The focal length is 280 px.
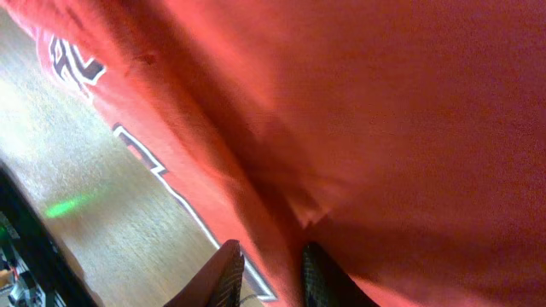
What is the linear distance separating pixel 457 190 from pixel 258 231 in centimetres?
6.1

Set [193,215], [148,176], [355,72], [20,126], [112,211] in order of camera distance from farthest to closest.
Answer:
[20,126], [112,211], [148,176], [193,215], [355,72]

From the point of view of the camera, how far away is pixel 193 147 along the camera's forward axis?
0.095 metres

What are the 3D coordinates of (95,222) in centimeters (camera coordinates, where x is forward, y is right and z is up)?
(23.5, -14.9, -6.0)

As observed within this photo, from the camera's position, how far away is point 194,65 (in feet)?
0.289

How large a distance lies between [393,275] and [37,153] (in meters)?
0.326

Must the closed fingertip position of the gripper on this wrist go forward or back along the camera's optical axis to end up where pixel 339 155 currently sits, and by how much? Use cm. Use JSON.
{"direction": "back", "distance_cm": 1.9}

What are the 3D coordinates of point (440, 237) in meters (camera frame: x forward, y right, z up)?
(0.070, 0.043, -0.022)

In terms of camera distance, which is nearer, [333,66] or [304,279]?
[333,66]

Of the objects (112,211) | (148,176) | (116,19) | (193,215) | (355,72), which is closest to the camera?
(355,72)

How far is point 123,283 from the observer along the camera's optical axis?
0.787 ft

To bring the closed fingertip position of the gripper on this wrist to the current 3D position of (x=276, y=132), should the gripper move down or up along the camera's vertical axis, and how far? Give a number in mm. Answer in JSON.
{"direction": "up", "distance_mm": 41}

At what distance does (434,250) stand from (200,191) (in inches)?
3.30

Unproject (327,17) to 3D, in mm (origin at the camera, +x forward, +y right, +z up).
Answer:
(64, 13, 31)

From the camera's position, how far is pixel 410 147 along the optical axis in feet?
0.217

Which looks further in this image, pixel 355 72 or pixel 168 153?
pixel 168 153

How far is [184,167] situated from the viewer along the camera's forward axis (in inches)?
4.21

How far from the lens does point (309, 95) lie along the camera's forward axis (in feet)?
0.239

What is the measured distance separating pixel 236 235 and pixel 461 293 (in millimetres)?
74

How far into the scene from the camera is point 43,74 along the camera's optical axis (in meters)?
0.212

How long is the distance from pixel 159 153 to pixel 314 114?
0.070 meters

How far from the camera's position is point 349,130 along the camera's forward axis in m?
0.072

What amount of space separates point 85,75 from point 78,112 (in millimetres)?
108

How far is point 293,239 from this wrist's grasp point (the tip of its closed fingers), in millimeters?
9

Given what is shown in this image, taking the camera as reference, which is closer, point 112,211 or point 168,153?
point 168,153

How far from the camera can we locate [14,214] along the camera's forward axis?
32.6cm

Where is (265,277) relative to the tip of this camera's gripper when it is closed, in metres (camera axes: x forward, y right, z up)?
(0.011, -0.002, -0.013)
